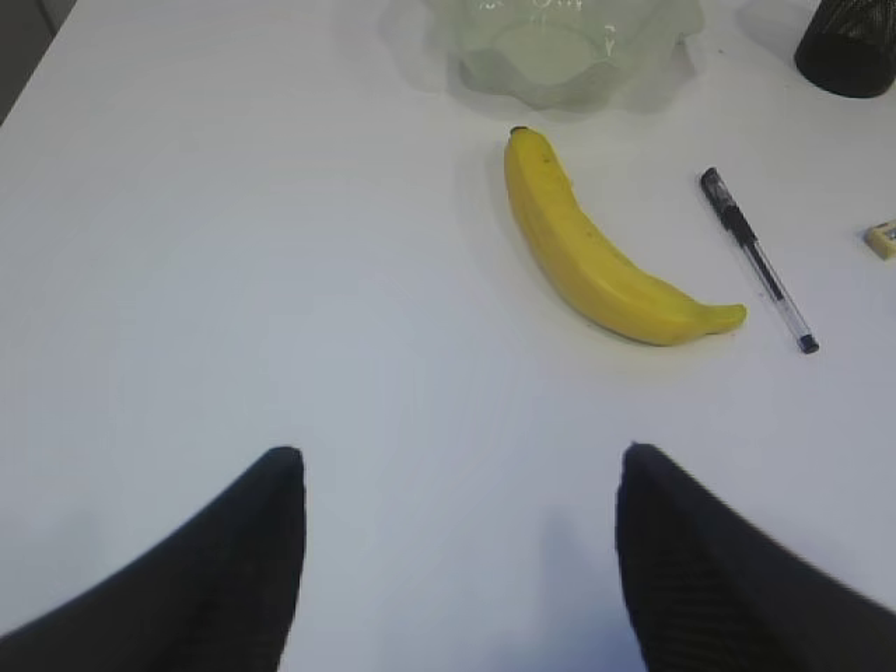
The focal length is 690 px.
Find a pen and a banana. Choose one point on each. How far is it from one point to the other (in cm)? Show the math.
Pen: at (717, 192), depth ≈ 47.1 cm
Banana: at (633, 304), depth ≈ 37.4 cm
Difference in the image plane ≈ 11.3 cm
Depth difference = 47.1 − 37.4 = 9.7 cm
Straight-line distance = √(difference in the image plane² + depth difference²) = √(11.3² + 9.7²) = 14.9 cm
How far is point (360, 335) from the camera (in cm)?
39.5
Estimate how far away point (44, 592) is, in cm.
30.8
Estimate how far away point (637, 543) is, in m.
0.108
